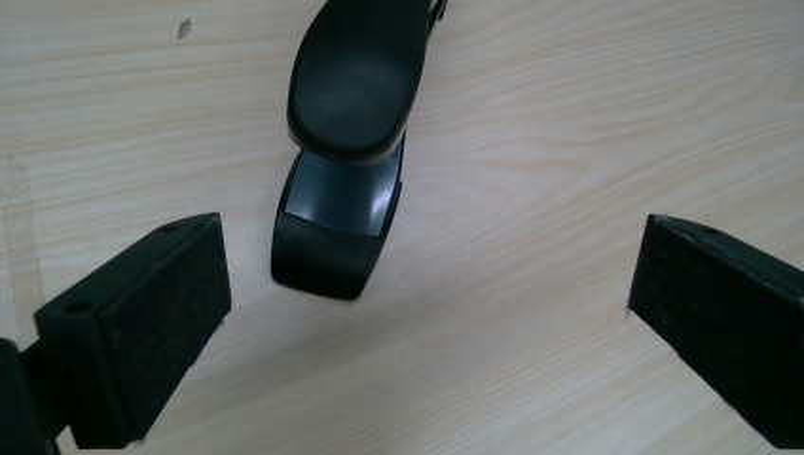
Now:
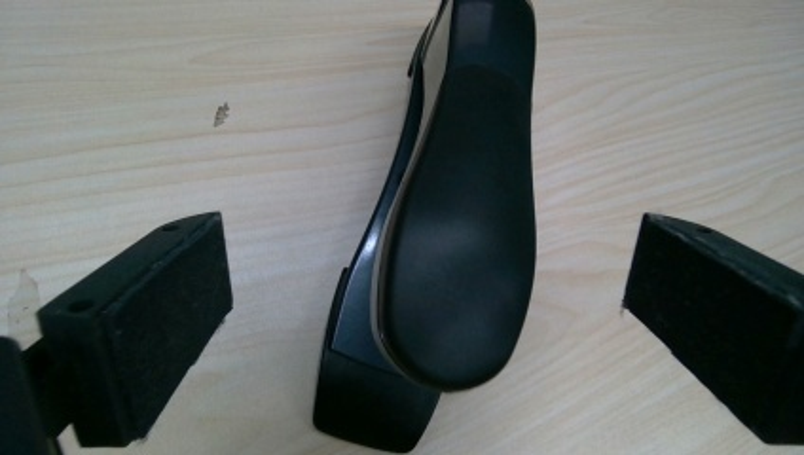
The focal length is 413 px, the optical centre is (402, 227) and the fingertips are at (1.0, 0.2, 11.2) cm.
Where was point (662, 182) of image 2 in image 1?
[602, 87]
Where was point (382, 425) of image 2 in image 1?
[328, 272]
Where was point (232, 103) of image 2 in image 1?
[193, 19]
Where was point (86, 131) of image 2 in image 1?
[57, 43]
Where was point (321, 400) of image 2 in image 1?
[276, 255]
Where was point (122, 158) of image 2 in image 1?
[93, 66]
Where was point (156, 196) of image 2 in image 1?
[127, 98]
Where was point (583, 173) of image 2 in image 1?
[527, 79]
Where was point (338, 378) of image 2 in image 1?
[290, 235]
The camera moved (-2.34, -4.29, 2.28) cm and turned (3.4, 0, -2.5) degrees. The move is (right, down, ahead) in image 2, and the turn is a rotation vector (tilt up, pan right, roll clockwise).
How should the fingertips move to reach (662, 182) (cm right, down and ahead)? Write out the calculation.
In image 1: (602, 87)
Lens distortion: small
With the camera's turn undone = (602, 87) rotated by (-3.4, 0, 2.5) degrees = (604, 122)
Disparity in y = 122 − 182 = -60 px
Pixels from centre = 122 − 227 = -105 px
Depth = (focal length × move down − pixels from centre × move ahead) ÷ disparity = (413 × (-4.29) − (-105) × 2.28) ÷ (-60) = (-1771.77 − (-239.4)) ÷ (-60) = -1532.37 ÷ (-60) = 25.5 cm
Right of the camera = (x − centre x) × depth ÷ focal length = (662 − 402) × 25.5 ÷ 413 = 16.1 cm
Down from the camera = (y − centre y) × depth ÷ focal length = (182 − 227) × 25.5 ÷ 413 = -2.8 cm
From the fingertips = (right, down, depth) − fingertips = (16.1, -2.8, 25.5) − (1.0, 0.2, 11.2) = (15.1, -3.0, 14.3) cm
Is that point where the fingertips would close? no
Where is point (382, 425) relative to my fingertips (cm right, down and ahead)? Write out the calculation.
In image 1: (328, 272)
Lens distortion: small
With the camera's turn undone = (328, 272) rotated by (-3.4, 0, 2.5) degrees = (325, 294)
Disparity in y = 294 − 425 = -131 px
Pixels from centre = 294 − 227 = 67 px
Depth = (focal length × move down − pixels from centre × move ahead) ÷ disparity = (413 × (-4.29) − 67 × 2.28) ÷ (-131) = (-1771.77 − 152.76) ÷ (-131) = -1924.53 ÷ (-131) = 14.7 cm
Right of the camera = (x − centre x) × depth ÷ focal length = (382 − 402) × 14.7 ÷ 413 = -0.7 cm
Down from the camera = (y − centre y) × depth ÷ focal length = (425 − 227) × 14.7 ÷ 413 = 7.0 cm
From the fingertips = (right, down, depth) − fingertips = (-0.7, 7.0, 14.7) − (1.0, 0.2, 11.2) = (-1.7, 6.8, 3.5) cm
Is that point where the fingertips would close? no
